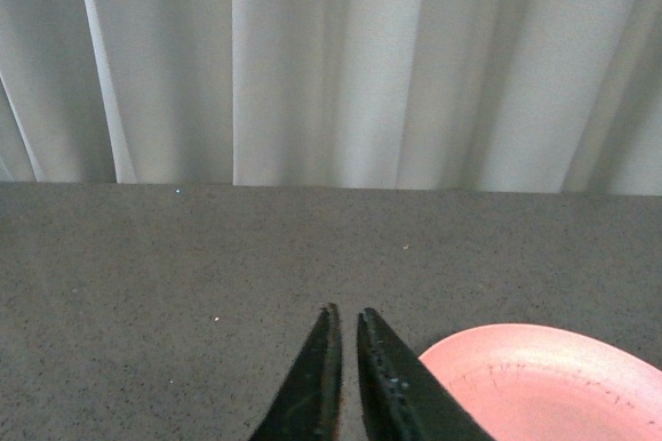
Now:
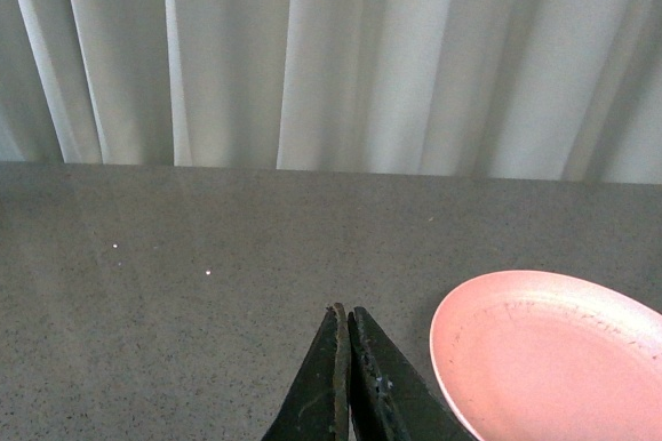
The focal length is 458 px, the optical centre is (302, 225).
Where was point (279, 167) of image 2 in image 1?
[236, 183]
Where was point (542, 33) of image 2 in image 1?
[536, 23]
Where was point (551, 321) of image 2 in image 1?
[547, 390]
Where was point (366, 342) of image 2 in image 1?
on the gripper
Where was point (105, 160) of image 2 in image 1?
[39, 178]
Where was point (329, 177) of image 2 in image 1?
[293, 194]
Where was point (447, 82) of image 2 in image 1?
[425, 84]
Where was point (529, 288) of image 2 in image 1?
[520, 345]
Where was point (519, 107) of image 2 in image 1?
[510, 111]
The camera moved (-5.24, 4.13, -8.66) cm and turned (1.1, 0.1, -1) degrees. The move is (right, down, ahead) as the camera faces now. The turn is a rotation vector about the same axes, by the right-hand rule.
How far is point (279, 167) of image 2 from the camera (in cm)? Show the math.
In image 1: (236, 183)
Lens distortion: small
Corrected for the turn = (236, 183) rotated by (-1.1, -0.1, 1) degrees = (236, 191)
Shift in x = 236 - 279 = -43 px
Pixels from centre = 236 - 302 = -66 px
Depth = (focal length * move right - pixels from centre * move ahead) / shift = (458 * (-5.24) - (-66) * (-8.66)) / (-43) = (-2399.92 - 571.56) / (-43) = -2971.48 / (-43) = 69.1 cm
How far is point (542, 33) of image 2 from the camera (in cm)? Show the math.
In image 1: (536, 23)
Lens distortion: small
Corrected for the turn = (536, 23) rotated by (-1.1, -0.1, 1) degrees = (536, 38)
Shift in x = 536 - 542 = -6 px, too small to triangulate
Estimated depth ~ 56.0 cm
